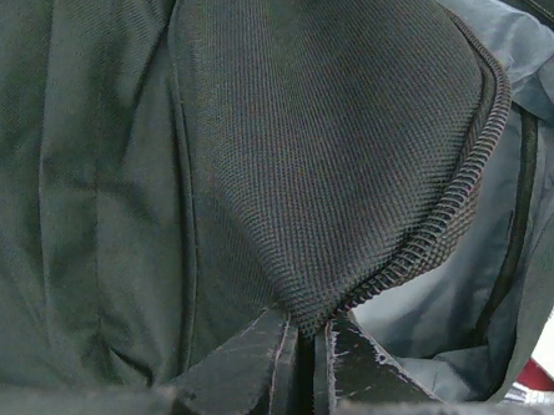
The camera sees the spot at column 431, row 253 at a depth of 12.4 cm.
Relative to the camera, the spot at column 79, row 151 sits at a depth of 26.0 cm.
Along the camera's viewing axis, the spot at column 342, row 105 is 15.1 cm out.
The distance between the lens and the spot at column 228, row 181 is 15.3 cm.
Looking through the camera, the spot at column 417, row 92 is about 14.0 cm away.
